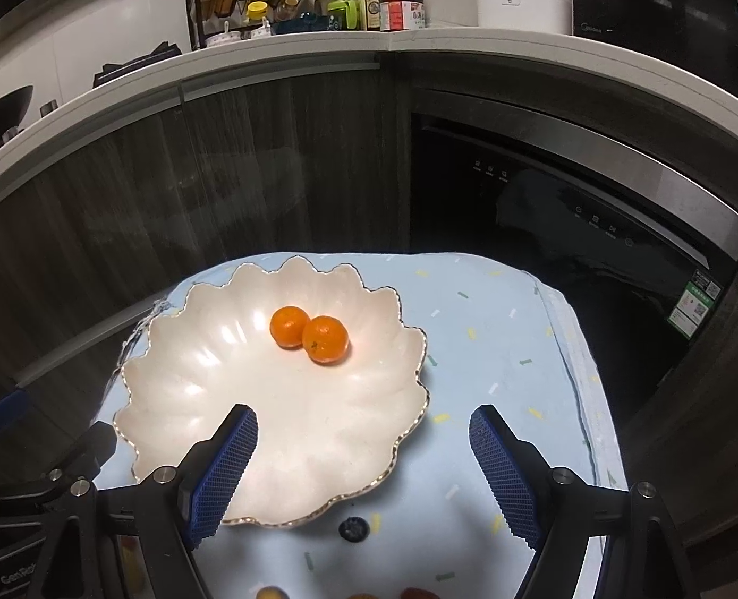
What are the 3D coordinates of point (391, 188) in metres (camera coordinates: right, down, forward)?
(0.051, -0.247, 0.699)

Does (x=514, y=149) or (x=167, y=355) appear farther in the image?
(x=514, y=149)

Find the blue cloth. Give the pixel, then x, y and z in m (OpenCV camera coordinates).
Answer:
(491, 355), at (0.131, 0.059, 0.330)

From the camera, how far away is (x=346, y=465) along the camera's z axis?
0.238m

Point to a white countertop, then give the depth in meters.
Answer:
[412, 46], 0.436 meters

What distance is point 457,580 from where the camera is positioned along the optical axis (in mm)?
168

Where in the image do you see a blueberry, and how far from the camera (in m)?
(355, 529), 0.198 m

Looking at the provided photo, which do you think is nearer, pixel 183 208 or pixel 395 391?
pixel 395 391

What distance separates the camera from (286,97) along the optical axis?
0.464 metres

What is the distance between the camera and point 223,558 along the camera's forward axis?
0.181m

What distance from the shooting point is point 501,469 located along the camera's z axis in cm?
8.3

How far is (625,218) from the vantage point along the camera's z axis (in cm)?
30.7

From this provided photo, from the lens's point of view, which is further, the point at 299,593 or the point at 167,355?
the point at 167,355

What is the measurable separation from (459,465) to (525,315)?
205 mm

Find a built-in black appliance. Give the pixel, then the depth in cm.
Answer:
(571, 206), 37.5 cm

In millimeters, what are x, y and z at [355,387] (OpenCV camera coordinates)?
(-13, 85, 306)

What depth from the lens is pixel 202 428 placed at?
10.55 inches

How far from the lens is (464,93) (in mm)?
440

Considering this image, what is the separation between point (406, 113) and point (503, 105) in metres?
0.233

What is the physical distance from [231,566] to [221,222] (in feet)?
1.711

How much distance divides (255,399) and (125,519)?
259mm

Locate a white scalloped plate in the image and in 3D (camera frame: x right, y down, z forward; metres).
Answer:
(231, 375), at (-0.147, 0.080, 0.320)
